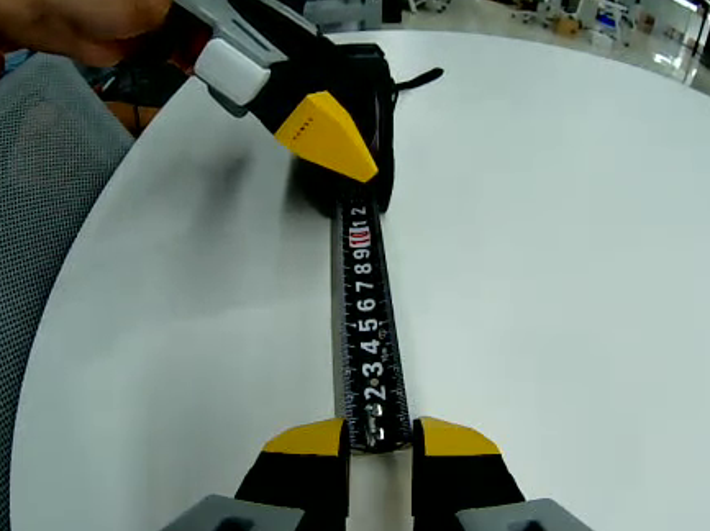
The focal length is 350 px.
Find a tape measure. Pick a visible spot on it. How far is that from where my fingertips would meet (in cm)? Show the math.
Where the fingertips would meet: pixel (395, 407), depth ≈ 12.5 cm
Tape measure: pixel (373, 379), depth ≈ 11.9 cm
Ahead = object depth - fingertip depth = 11.9 - 12.5 = -0.6 cm
Right of the fingertips ≈ -0.8 cm
Down from the fingertips ≈ -1.5 cm
Distance = sqrt(ahead^2 + right^2 + down^2) = sqrt((-0.6)^2 + (-0.8)^2 + (-1.5)^2) = 1.8 cm
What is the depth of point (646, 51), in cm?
302.0
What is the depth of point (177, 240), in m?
0.19
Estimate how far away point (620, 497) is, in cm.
9.8
